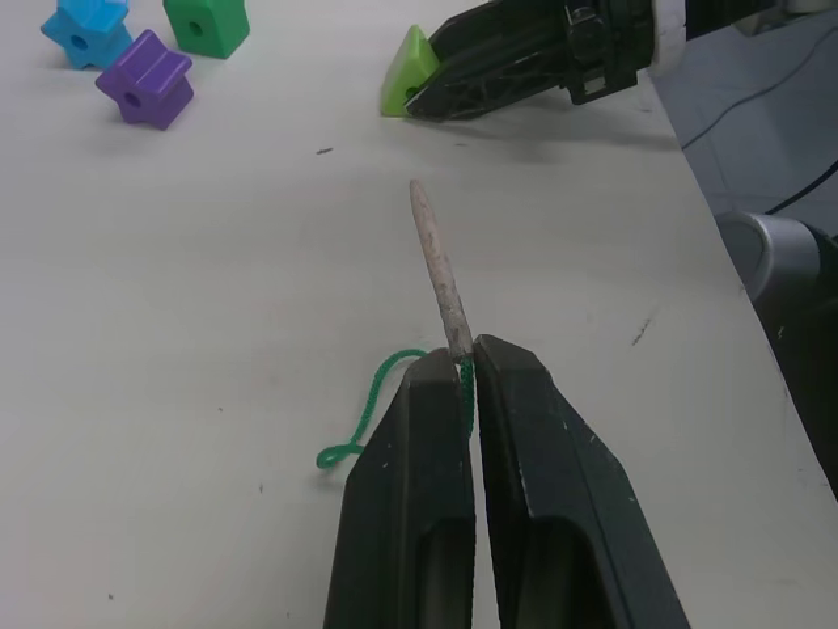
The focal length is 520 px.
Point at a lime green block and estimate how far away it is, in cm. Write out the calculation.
Position in the image: (414, 64)
Endpoints: (388, 115), (427, 41)
Apparent size = sqrt((427 - 388)^2 + (115 - 41)^2) = 84 px
Actual size: about 3.7 cm
Distance from the camera = focal length * actual size / apparent size = 520 * 3.7 / 84 = 22.9 cm
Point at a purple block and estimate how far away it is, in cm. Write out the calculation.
Position in the image: (149, 88)
Endpoints: (121, 113), (181, 55)
Apparent size = sqrt((181 - 121)^2 + (113 - 55)^2) = 83 px
Actual size: about 3.8 cm
Distance from the camera = focal length * actual size / apparent size = 520 * 3.8 / 83 = 23.8 cm
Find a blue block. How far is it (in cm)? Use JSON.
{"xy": [85, 26], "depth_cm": 24.4}
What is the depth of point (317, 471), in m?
0.153
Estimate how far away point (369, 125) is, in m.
0.241
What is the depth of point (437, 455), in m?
0.066
